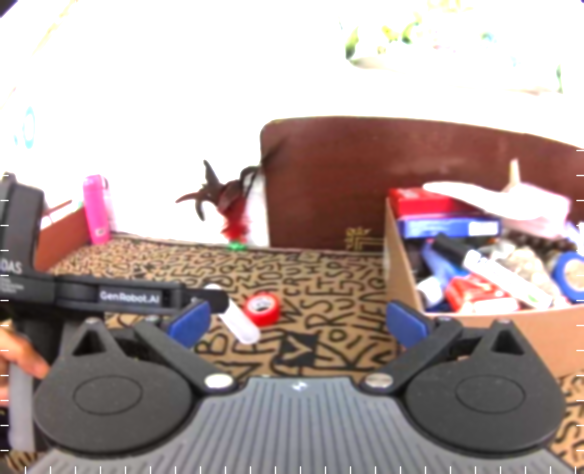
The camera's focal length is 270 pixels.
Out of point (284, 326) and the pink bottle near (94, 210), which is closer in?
point (284, 326)
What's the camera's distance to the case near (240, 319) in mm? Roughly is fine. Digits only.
332
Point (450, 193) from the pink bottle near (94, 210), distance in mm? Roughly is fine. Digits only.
811
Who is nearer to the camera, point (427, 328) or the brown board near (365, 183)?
point (427, 328)
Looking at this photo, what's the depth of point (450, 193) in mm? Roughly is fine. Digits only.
288
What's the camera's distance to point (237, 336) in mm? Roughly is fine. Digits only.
311
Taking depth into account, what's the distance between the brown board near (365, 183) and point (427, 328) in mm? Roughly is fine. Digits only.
412
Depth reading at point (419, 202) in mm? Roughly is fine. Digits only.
291
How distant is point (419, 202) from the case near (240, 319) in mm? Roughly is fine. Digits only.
262
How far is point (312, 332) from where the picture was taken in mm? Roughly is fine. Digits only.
315
